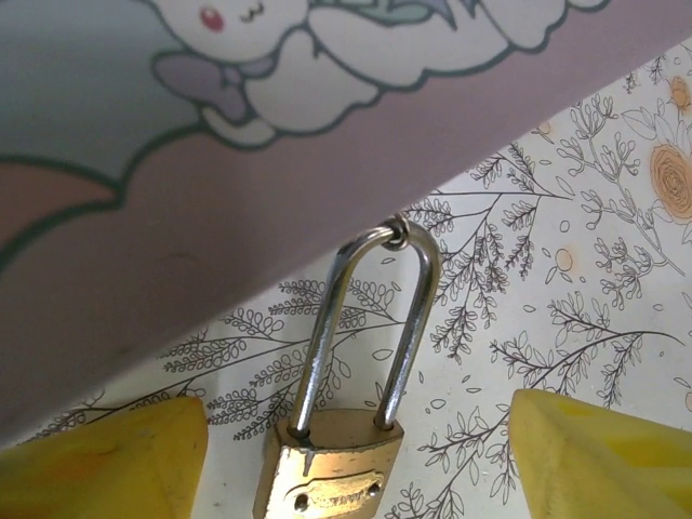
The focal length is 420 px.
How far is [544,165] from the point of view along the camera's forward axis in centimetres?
16.5

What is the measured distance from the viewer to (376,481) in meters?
0.093

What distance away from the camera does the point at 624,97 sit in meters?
0.199

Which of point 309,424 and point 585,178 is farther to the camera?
point 585,178

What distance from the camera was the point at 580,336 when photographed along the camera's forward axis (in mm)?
156

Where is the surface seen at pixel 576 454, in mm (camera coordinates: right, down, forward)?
(36, 31, 67)

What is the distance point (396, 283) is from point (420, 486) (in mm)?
57

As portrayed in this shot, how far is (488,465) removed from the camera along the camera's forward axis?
129mm

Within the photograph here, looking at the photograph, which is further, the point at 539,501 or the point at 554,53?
the point at 539,501

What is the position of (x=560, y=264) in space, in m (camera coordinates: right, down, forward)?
(0.080, 0.002, 0.159)

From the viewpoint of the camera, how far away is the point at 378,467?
3.60 inches

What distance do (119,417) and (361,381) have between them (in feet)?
0.196

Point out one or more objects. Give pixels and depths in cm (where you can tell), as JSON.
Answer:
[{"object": "pale blue tin", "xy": [271, 162]}, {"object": "brass padlock", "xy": [330, 480], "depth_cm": 8.7}]

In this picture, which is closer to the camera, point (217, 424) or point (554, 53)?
point (554, 53)

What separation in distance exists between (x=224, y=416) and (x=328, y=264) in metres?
0.047

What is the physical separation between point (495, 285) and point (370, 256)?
48 millimetres

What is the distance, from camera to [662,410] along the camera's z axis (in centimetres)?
16.9

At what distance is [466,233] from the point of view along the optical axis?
142 millimetres
